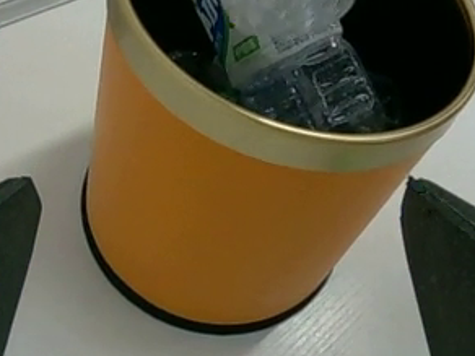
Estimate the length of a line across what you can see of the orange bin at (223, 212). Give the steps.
Physical size ≈ 19.8 cm
Edge pixels: (97, 95), (424, 151)
Size in pixels = √((424 − 97)² + (151 − 95)²) = 332 px
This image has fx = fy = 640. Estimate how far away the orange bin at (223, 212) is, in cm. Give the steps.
Depth = focal length × physical size / size in pixels = 640 × 19.8 / 332 = 38.2 cm
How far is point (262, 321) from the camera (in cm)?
50.9
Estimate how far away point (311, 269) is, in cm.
44.7
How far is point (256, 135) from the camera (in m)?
0.310
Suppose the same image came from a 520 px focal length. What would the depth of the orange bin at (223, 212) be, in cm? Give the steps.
Depth = focal length × physical size / size in pixels = 520 × 19.8 / 332 = 31.0 cm
